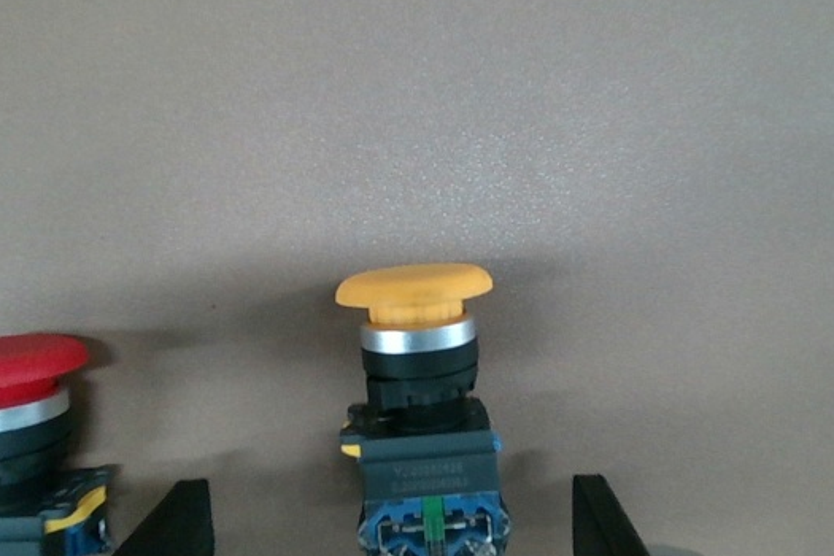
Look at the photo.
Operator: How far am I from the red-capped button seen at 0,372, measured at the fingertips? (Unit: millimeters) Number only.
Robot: 100
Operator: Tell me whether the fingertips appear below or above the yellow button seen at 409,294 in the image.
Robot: Below
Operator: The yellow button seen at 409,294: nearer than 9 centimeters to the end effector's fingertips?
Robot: Yes
